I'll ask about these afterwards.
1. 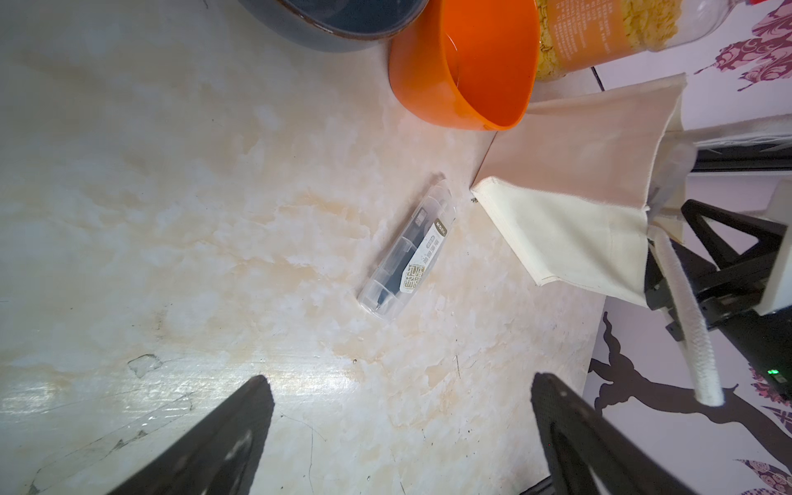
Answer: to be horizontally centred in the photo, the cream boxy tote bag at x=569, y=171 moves left.
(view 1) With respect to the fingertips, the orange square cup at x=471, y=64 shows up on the right side of the frame.
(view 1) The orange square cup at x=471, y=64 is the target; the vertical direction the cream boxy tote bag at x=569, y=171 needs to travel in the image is up.
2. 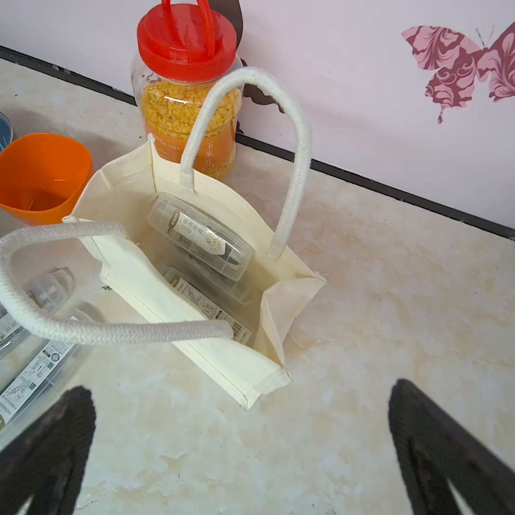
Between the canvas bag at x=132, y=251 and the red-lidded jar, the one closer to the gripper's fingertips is the canvas bag.
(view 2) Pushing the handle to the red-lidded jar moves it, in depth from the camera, farther
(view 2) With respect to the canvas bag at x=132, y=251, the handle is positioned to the right in the frame.
